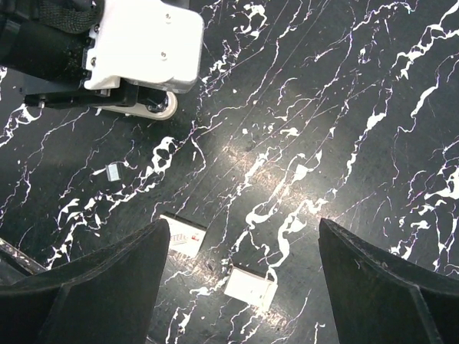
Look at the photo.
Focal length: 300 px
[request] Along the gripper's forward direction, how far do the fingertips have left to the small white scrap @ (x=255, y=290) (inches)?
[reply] Approx. 1.8 inches.
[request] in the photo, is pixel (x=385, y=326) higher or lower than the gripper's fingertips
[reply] Lower.
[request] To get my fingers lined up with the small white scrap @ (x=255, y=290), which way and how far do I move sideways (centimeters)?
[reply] Right: 1.2 centimeters.
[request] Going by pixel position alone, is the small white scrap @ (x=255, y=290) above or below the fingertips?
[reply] Below.
